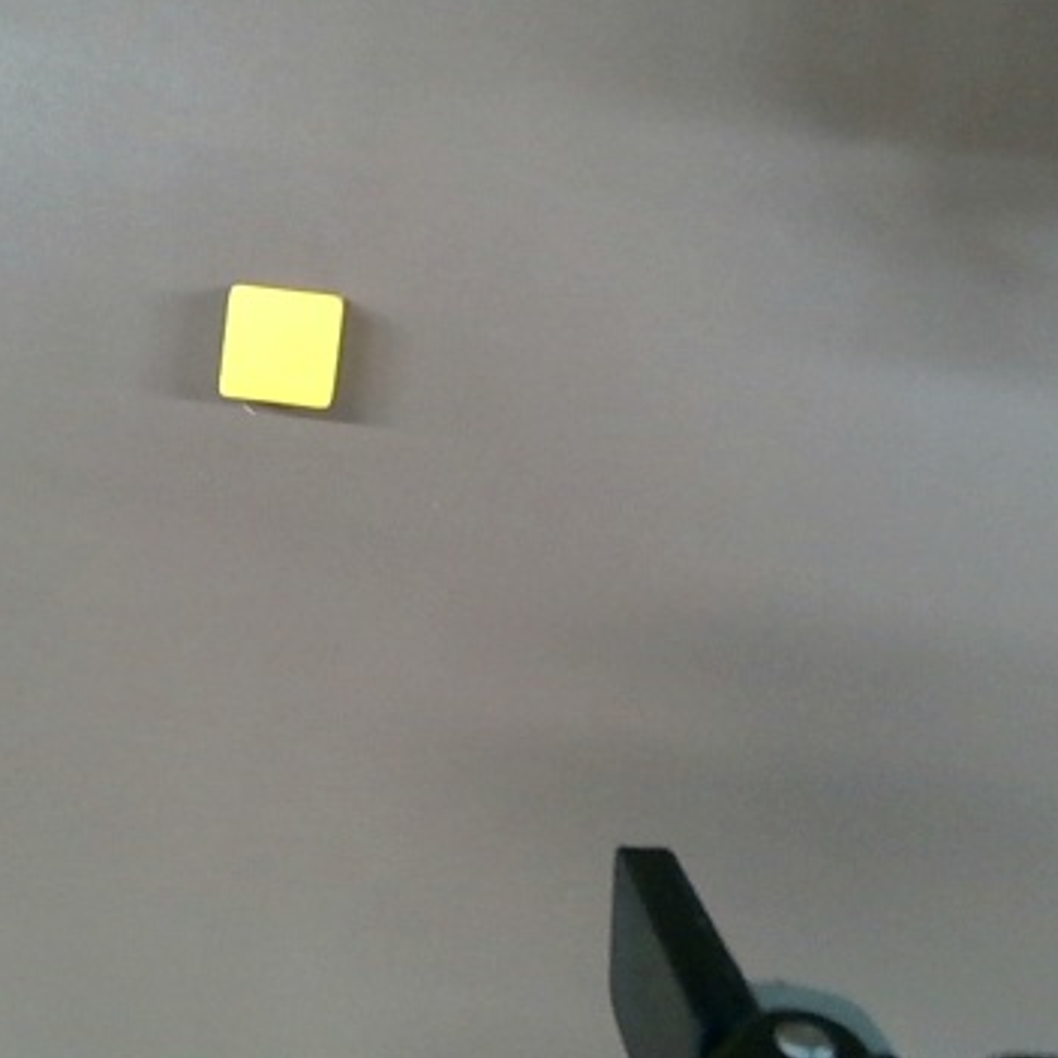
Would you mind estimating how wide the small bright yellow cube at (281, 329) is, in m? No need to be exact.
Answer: 0.05 meters.
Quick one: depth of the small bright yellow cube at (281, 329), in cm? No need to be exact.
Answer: 51 centimeters.
